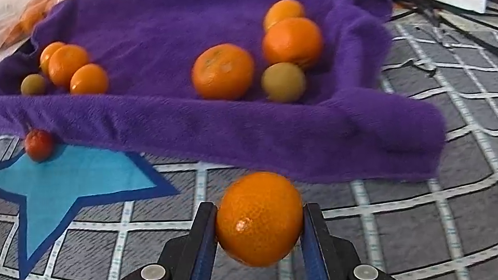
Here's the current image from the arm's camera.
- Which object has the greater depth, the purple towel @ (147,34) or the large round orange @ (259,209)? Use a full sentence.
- In this photo, of the purple towel @ (147,34) and the large round orange @ (259,209), the more distant one is the purple towel.
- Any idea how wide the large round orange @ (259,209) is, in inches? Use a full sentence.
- To grasp the large round orange @ (259,209), the gripper must open about 1.1 inches.
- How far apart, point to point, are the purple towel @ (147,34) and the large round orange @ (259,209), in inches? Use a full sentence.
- The segment joining the purple towel @ (147,34) and the large round orange @ (259,209) has a length of 10.1 inches.
